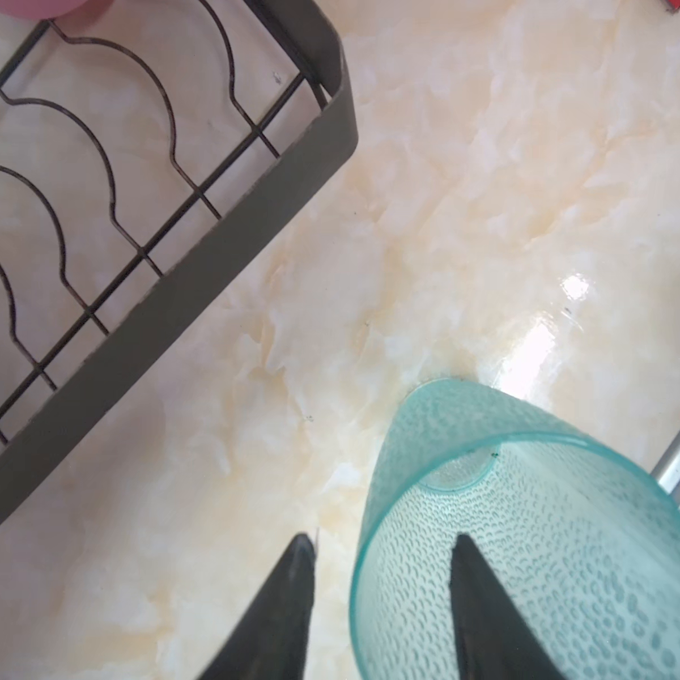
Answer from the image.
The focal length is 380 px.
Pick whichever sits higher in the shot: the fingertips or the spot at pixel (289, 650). In the shot, the fingertips appear higher than the spot at pixel (289, 650).
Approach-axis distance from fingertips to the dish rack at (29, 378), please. Close to 0.089 m.
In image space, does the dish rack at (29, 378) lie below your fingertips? No.
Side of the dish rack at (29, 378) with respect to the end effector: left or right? Left, no doubt.
